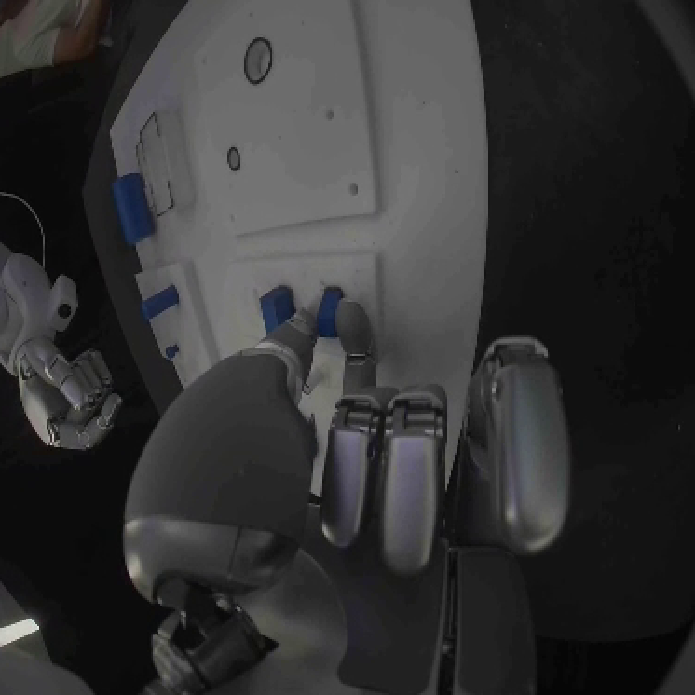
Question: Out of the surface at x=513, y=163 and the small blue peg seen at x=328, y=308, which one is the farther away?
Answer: small blue peg seen at x=328, y=308

